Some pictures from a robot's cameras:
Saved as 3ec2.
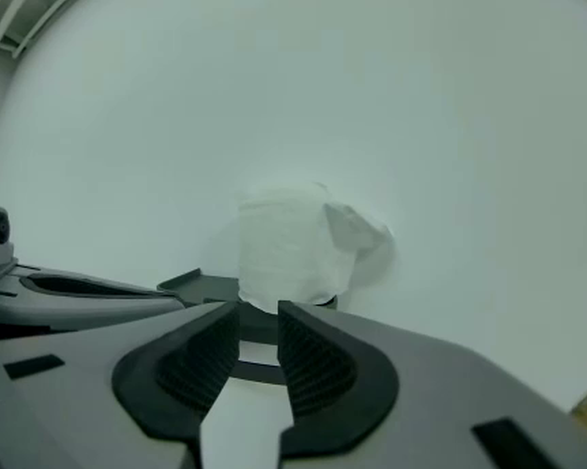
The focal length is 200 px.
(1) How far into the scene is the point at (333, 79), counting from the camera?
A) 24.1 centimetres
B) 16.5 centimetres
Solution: A
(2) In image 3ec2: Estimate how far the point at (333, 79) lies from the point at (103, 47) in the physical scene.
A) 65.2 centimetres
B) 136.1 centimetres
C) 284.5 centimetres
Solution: A
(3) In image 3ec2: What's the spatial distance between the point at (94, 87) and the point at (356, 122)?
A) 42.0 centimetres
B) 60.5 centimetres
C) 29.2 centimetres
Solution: B
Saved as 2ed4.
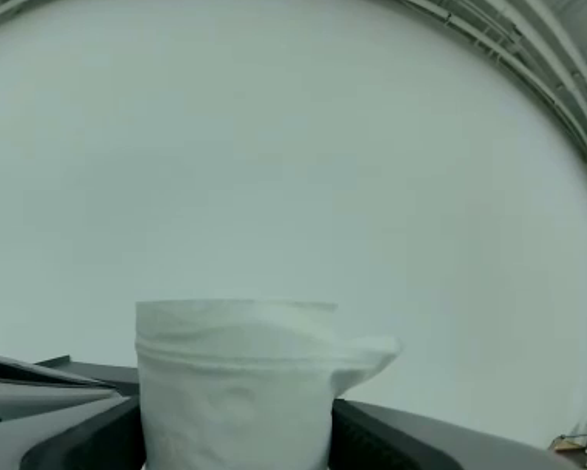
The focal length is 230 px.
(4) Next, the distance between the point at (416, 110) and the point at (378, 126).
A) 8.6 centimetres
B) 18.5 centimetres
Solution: B
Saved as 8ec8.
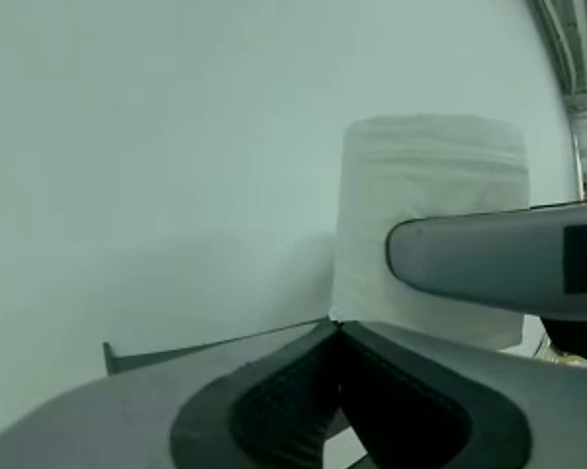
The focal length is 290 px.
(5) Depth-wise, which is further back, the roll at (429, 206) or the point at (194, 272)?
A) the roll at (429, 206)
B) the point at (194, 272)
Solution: B
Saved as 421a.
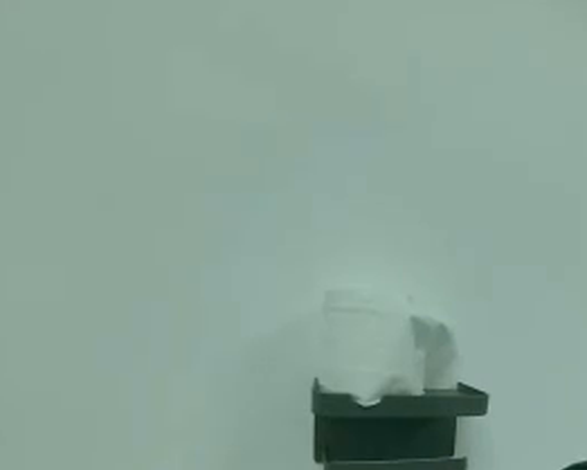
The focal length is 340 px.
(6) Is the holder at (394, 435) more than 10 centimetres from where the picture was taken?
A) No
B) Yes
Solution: B
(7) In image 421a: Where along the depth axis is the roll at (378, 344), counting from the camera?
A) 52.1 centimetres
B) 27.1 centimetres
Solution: B
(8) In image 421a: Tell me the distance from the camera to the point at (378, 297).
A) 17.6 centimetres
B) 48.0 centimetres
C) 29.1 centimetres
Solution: C
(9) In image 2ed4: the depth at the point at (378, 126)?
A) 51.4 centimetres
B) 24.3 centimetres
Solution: A
